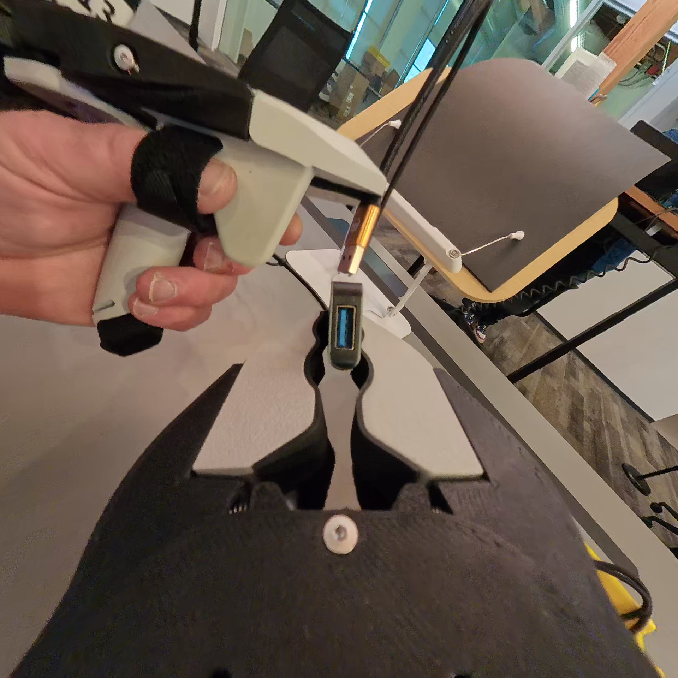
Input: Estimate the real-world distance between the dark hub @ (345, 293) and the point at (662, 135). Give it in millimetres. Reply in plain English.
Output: Measured point to point, the dark hub @ (345, 293) and the point at (662, 135) are 1813mm apart.
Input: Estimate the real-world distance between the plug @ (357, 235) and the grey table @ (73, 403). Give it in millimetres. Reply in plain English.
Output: Measured point to point, the plug @ (357, 235) and the grey table @ (73, 403) are 241mm apart.
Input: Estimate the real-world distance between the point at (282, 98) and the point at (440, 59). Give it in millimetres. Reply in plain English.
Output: Measured point to point, the point at (282, 98) and the point at (440, 59) are 1325mm apart.
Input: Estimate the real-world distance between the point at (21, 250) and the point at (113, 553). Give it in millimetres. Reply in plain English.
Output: Measured point to point, the point at (21, 250) and the point at (113, 553) are 134mm apart.
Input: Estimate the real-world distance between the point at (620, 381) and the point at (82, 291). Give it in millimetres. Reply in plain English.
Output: Measured point to point, the point at (620, 381) and the point at (82, 291) are 5099mm apart.
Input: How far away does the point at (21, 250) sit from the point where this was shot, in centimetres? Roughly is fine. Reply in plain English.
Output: The point at (21, 250) sits 12cm from the camera.
